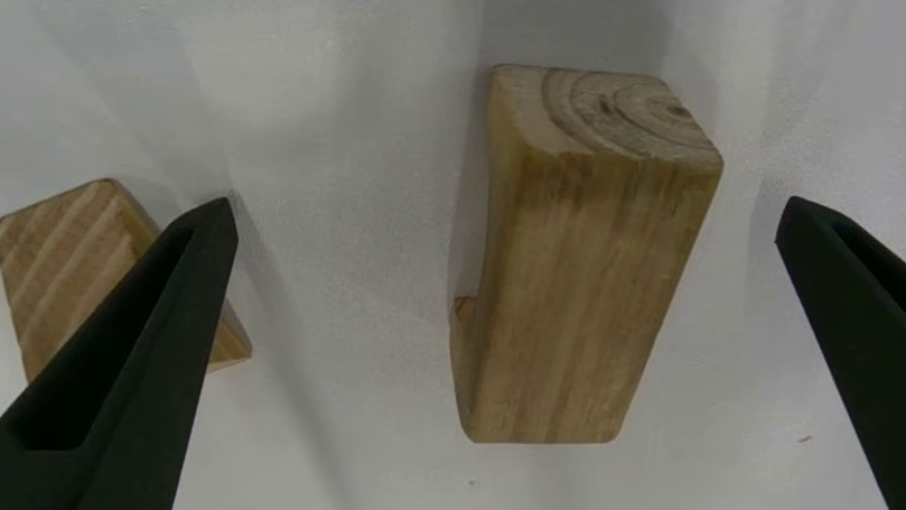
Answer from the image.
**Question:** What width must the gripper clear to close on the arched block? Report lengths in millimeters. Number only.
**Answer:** 30

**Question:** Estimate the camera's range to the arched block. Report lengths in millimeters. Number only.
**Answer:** 107

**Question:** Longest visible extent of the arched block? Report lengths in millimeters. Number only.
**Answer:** 66

